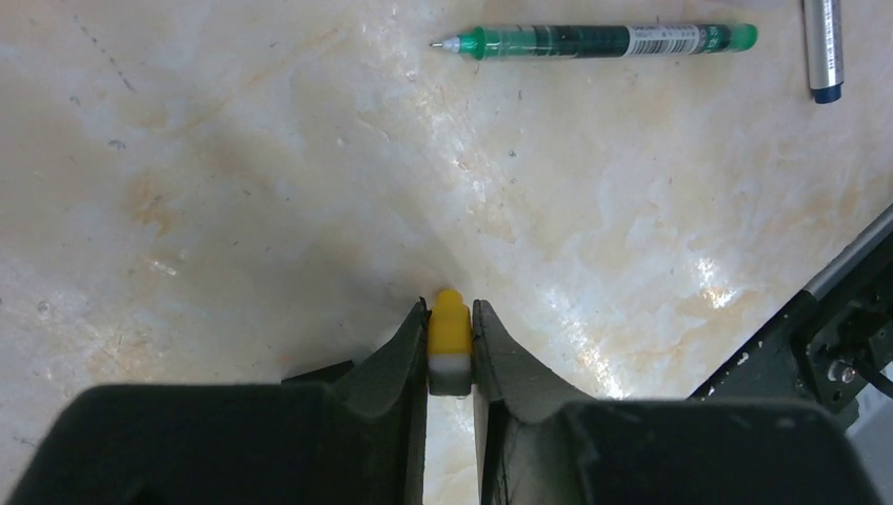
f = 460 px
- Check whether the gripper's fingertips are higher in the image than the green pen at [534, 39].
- no
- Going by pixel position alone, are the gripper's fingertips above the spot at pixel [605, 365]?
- yes
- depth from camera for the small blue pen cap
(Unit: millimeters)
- 188 mm
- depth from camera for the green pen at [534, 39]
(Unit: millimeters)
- 133 mm
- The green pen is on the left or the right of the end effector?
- right
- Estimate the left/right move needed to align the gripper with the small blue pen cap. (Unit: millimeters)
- 155 mm right
